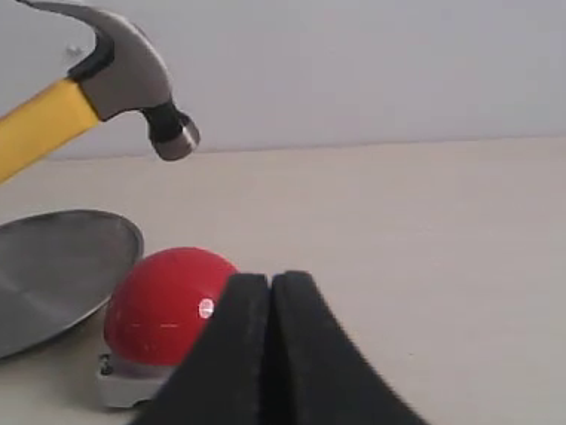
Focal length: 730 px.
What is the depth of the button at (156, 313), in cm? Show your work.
True size ≈ 10.7 cm
Edge pixels: (101, 399), (199, 248)
Apparent size = √((199 - 101)² + (399 - 248)²) = 180 px
Depth = focal length · true size / apparent size = 730 · 10.7 / 180 = 43.4 cm
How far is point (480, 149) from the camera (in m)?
0.687
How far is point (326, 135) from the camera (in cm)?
76.0
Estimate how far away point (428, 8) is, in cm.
66.8
